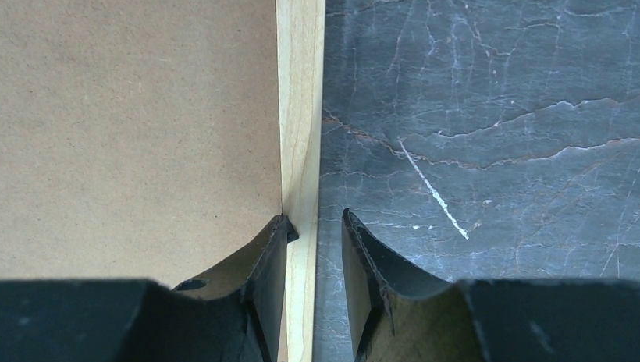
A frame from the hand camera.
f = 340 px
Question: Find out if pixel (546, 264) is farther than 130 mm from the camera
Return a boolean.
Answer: true

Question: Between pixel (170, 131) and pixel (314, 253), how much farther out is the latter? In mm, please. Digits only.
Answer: 26

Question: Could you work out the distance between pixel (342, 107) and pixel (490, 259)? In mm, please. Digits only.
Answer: 116

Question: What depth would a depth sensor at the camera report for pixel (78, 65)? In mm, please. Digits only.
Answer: 124

